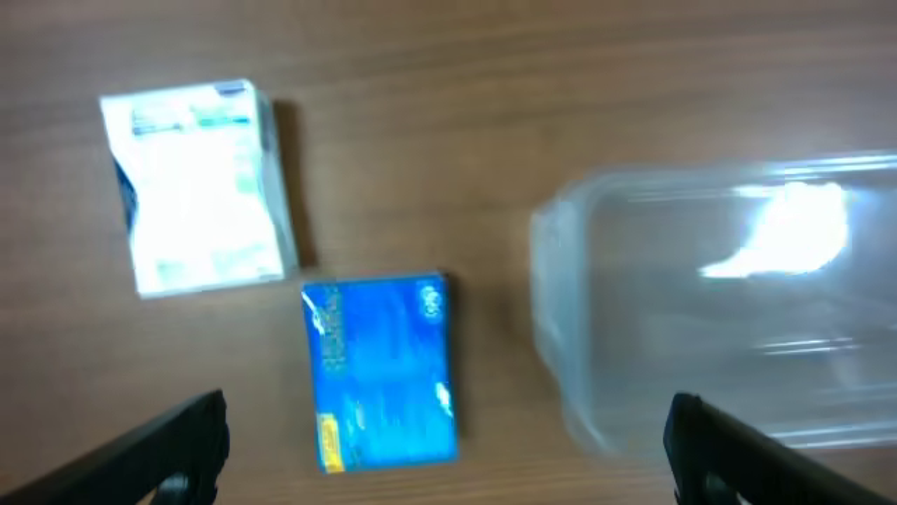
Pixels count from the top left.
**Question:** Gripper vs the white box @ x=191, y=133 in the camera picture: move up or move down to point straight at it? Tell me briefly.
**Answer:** Should be up.

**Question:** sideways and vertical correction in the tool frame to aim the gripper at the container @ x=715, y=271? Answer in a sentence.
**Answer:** In the gripper's own frame, pointing the fingers straight at the container @ x=715, y=271 calls for a shift of 18.1 centimeters right and 7.4 centimeters down.

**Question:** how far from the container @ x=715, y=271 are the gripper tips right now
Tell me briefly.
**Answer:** Roughly 28.0 centimeters.

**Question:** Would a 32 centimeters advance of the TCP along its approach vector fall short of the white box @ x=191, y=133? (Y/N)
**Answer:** N

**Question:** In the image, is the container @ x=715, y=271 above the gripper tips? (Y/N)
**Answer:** Y.

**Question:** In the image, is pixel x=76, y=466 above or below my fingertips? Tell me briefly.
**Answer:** Pixel x=76, y=466 appears below the fingertips in the image.

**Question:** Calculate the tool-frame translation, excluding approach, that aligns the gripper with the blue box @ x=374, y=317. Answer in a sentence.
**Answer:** To line the gripper up with the blue box @ x=374, y=317 in its own frame, it should move 4.4 centimeters left and 7.7 centimeters down.

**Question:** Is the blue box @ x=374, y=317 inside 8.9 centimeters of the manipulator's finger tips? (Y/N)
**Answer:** N

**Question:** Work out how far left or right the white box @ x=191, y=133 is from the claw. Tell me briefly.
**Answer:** 13.9 centimeters left to line up with the white box @ x=191, y=133.

